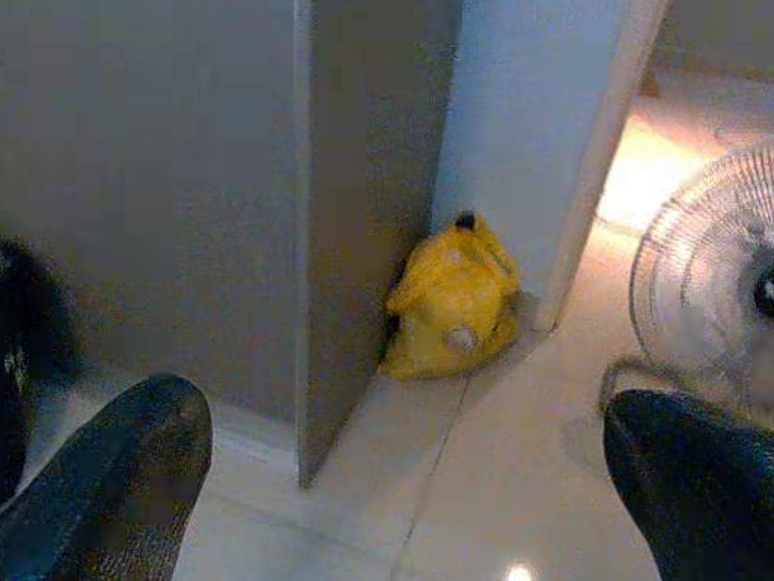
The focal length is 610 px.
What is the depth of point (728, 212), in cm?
89.3
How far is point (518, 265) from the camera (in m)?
1.165
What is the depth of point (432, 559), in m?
0.852
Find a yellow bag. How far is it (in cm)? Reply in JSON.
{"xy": [450, 301], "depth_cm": 100.0}
